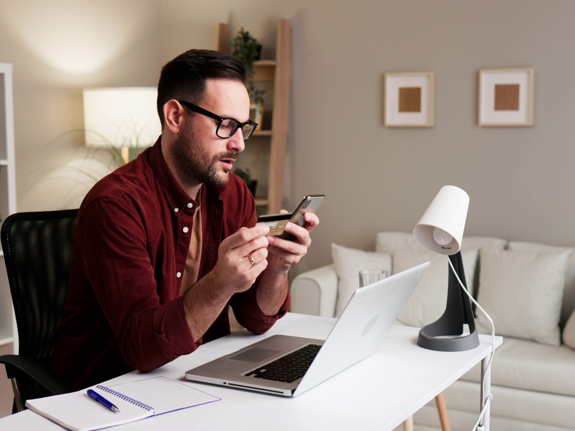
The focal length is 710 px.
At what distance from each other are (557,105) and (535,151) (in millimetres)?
248

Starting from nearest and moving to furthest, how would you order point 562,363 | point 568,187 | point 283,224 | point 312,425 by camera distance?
point 312,425, point 283,224, point 562,363, point 568,187

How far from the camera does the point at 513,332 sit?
3182 millimetres

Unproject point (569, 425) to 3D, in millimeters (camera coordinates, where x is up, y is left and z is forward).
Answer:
(-833, -1118, 2782)

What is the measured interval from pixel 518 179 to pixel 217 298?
8.52ft

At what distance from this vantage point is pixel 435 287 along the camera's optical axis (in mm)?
3329

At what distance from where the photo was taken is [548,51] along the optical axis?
3.48m

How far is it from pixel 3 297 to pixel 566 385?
7.69 feet

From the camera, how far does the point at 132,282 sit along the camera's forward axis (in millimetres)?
1492

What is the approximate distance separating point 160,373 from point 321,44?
2961 mm

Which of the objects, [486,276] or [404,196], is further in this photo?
[404,196]

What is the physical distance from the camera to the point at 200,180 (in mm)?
1736

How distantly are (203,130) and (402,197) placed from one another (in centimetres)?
238

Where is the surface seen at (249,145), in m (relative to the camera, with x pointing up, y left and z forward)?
(0.44, 0.24, 4.42)

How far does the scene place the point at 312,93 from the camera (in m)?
4.14

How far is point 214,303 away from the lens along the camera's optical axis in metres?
1.39

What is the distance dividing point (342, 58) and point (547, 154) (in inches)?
49.6

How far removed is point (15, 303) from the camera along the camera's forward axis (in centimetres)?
179

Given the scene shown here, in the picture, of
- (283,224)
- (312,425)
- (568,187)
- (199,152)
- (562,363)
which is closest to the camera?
(312,425)

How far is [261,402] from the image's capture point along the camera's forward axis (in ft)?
4.25

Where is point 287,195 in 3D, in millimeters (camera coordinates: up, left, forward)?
(122, 2, 4274)

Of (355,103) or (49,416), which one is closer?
(49,416)

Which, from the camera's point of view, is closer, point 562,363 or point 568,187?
point 562,363
